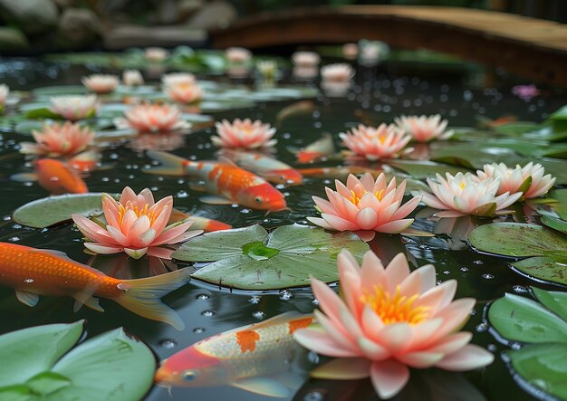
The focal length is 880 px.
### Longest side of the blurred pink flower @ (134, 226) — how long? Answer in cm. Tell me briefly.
12.7 cm.

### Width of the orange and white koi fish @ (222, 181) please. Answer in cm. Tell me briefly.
About 5.1 cm, judging by the image.

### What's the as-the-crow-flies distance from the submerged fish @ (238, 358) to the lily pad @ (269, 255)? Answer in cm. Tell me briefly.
Close to 17.9 cm.

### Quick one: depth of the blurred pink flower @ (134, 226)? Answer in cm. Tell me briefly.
89.4 cm, roughly.

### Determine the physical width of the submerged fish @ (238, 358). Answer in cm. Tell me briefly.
It measures about 5.2 cm.

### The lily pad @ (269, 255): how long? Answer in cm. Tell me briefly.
Roughly 19.9 cm.

